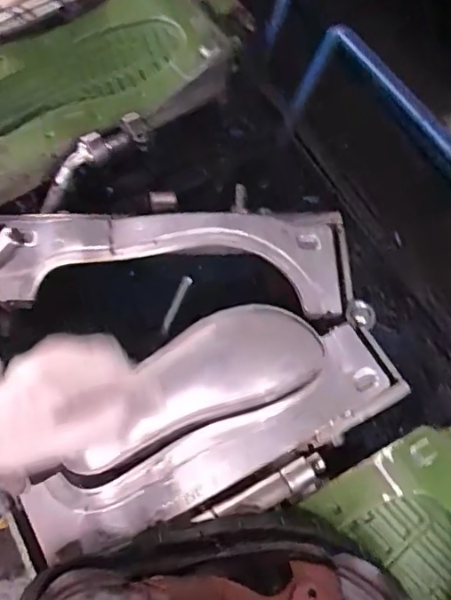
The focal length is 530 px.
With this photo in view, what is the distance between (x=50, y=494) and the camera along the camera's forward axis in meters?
0.447

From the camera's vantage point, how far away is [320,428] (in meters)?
0.481

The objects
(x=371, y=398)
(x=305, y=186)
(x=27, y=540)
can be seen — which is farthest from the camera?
(x=305, y=186)

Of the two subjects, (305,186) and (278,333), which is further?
(305,186)

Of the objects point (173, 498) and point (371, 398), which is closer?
point (173, 498)

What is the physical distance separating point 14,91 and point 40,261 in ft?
0.716

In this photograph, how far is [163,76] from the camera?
593 mm

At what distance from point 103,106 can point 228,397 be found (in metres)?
0.352

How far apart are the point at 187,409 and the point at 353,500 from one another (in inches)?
6.27

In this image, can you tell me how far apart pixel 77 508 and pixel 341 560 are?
21.3cm

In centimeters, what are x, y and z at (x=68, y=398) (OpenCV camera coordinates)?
(-10.5, 6.5, 34.4)

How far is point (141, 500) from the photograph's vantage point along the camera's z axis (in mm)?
454

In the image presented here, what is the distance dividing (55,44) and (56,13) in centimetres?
3.7

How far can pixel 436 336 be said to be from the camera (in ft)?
2.223

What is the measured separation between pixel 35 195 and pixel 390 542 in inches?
20.71

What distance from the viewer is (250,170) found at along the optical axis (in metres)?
0.748

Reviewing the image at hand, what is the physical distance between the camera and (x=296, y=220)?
1.864 ft

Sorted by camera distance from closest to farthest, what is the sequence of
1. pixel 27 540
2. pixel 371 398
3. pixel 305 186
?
pixel 27 540, pixel 371 398, pixel 305 186

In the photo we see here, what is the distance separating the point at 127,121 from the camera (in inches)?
22.19

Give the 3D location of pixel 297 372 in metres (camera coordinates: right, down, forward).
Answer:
(0.062, 0.065, 0.492)

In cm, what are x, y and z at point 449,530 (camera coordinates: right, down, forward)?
(18.2, 19.1, 47.7)

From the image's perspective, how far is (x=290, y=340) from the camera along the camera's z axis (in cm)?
50.2
